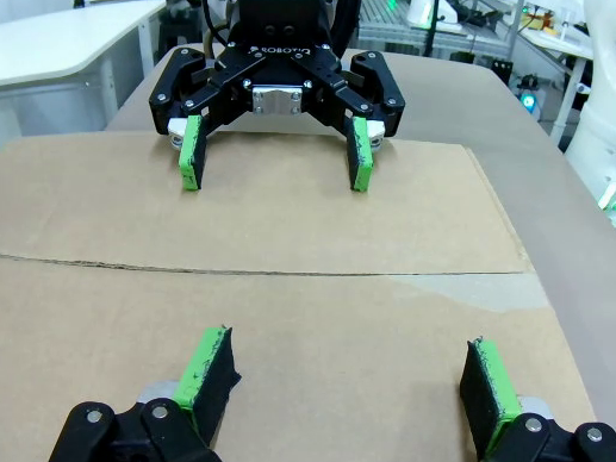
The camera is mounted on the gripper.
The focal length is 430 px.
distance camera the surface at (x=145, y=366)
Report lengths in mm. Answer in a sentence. The surface at (x=145, y=366) lies at roughly 139 millimetres from the camera.
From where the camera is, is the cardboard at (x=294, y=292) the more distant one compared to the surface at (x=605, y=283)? No.
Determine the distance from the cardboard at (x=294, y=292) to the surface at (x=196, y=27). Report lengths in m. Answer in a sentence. distance from the cardboard at (x=294, y=292) to the surface at (x=196, y=27) is roughly 2.617 metres
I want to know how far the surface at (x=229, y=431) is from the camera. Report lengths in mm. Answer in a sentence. The estimated depth of the surface at (x=229, y=431) from the camera is 122 millimetres.
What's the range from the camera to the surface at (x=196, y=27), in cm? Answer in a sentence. From where the picture was taken, the surface at (x=196, y=27) is about 237.1 centimetres away.
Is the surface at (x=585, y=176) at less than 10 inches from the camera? No.
